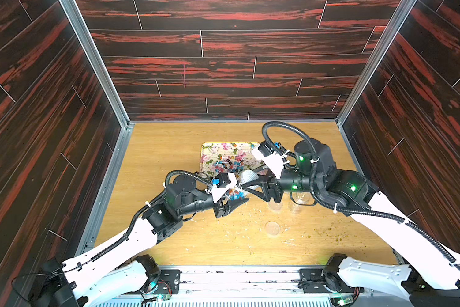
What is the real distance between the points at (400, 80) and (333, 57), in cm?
26.2
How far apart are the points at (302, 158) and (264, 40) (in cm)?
61.0
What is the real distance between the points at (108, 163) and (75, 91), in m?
0.390
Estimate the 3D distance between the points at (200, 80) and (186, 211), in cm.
64.5
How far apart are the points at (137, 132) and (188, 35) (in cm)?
58.2
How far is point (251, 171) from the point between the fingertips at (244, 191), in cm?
7.8
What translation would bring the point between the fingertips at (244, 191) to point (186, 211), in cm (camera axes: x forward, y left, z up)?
-7.5, 16.0, -3.7
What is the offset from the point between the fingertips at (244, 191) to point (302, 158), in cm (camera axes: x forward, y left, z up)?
-20.2, -10.0, 11.0
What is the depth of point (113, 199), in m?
0.950
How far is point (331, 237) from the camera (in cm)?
84.4
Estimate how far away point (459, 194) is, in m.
0.629
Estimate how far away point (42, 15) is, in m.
0.694
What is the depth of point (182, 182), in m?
0.548
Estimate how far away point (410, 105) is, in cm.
78.8
